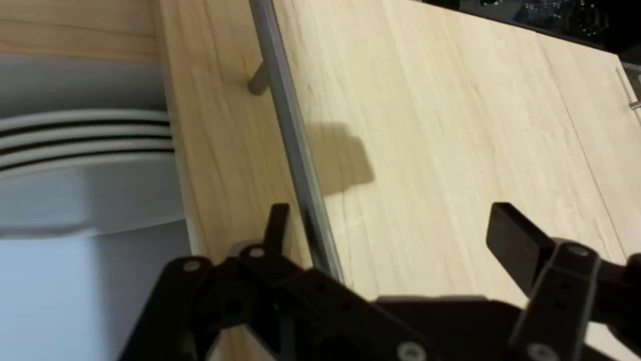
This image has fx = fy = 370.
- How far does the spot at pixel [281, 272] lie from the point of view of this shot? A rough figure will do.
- About 4 in
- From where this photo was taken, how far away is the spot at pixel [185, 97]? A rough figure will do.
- About 7 in
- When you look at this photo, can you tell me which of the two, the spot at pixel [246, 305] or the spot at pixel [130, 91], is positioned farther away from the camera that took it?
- The spot at pixel [130, 91]
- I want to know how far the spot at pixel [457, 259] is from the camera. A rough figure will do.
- About 9 in
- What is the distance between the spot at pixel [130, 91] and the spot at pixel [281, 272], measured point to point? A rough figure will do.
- About 7 in
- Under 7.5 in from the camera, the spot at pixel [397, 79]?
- No
